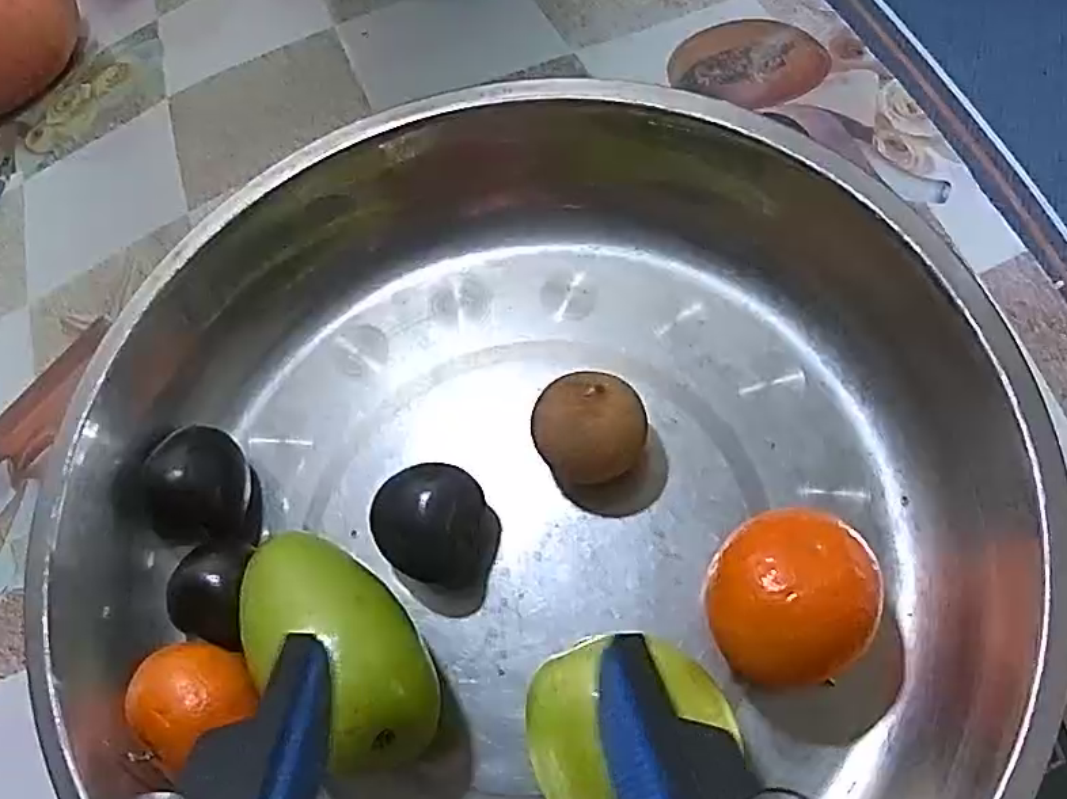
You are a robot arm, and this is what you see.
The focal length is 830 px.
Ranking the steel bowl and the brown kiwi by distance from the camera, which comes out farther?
The steel bowl
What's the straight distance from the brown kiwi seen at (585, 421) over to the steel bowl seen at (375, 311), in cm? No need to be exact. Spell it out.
Seven centimetres
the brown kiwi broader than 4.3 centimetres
No
